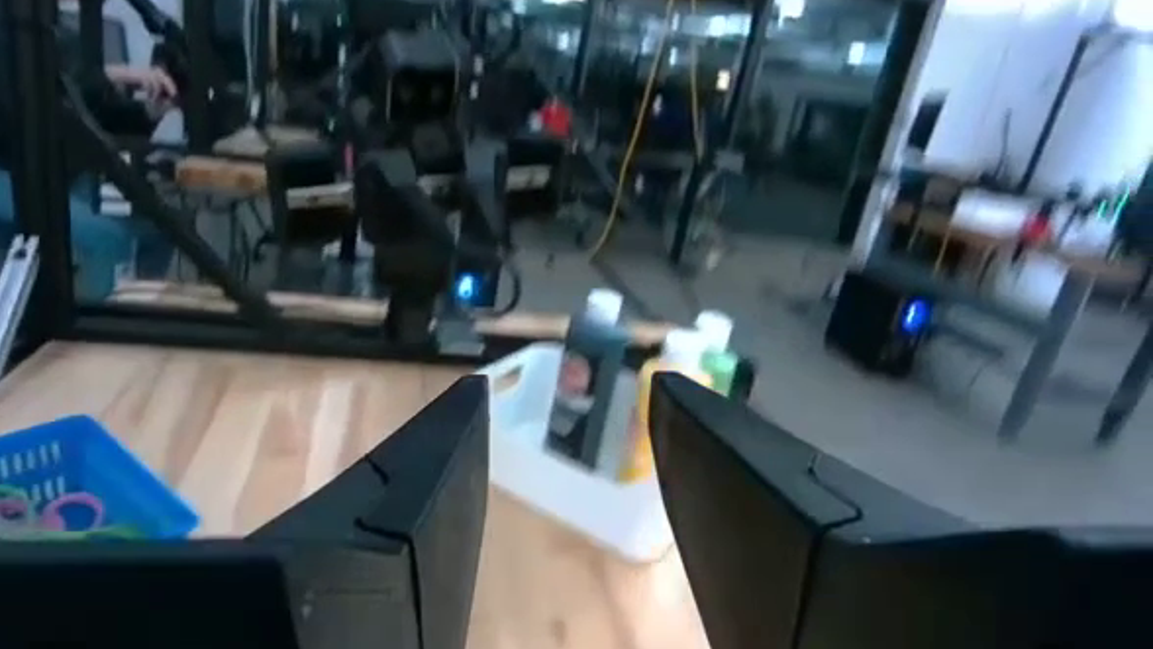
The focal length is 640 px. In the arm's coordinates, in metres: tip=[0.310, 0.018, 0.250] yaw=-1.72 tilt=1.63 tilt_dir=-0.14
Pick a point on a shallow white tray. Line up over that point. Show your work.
Shallow white tray: at (565, 491)
Spot straight below the gripper: below the picture
Offset right in the picture ≈ 0.048 m
Offset up in the picture ≈ 0.319 m
Picture right, in the arm's axes = (cos(yaw), sin(yaw)) = (cos(-1.72), sin(-1.72)) = (-0.149, -0.989)
Picture up, in the arm's axes = (-sin(yaw), cos(yaw)) = (0.989, -0.149)
Move = offset right × picture right + offset up × picture up = 0.048 × (-0.149, -0.989) + 0.319 × (0.989, -0.149) = (0.308, -0.095) m
Target = tip + move = (0.310, 0.018) + (0.308, -0.095) = (0.618, -0.077) m
Distance to move = √(0.308² + (-0.095)²) = 0.322 m
Lined up to begin with (within 0.02 m)? 0.322 ≥ 0.02, so no
